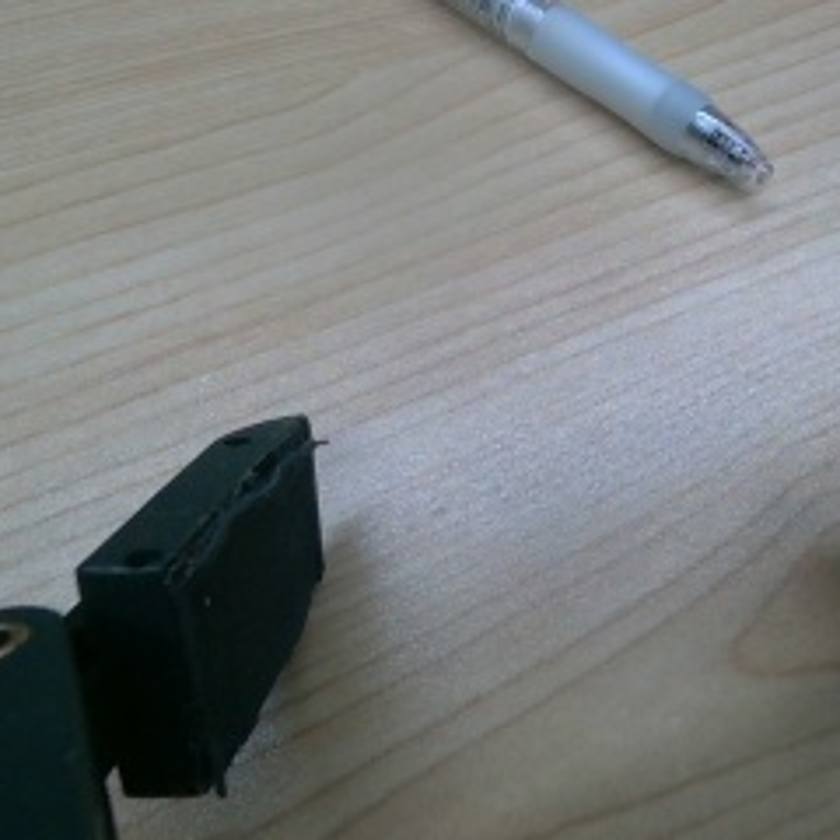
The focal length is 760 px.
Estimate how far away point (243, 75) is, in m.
0.155
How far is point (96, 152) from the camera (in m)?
0.144
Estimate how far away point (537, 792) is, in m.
0.092
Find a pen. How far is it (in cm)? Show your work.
Pixel: (614, 78)
Edge pixels: (599, 101), (632, 52)
Size in pixels = sqrt((632 - 599)^2 + (101 - 52)^2) = 59 px
Real size ≈ 1.1 cm
Distance = focal length * real size / size in pixels = 760 * 1.1 / 59 = 14.2 cm
